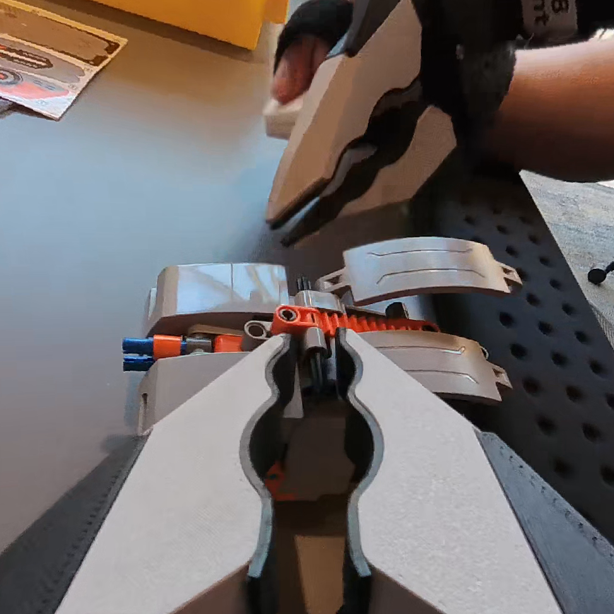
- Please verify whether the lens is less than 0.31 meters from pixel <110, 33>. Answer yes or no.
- no
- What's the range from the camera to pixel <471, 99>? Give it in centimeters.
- 24.5 centimeters
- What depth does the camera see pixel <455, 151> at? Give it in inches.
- 10.0 inches
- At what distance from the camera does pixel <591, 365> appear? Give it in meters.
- 0.259 meters
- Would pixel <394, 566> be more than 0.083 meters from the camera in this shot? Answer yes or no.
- no
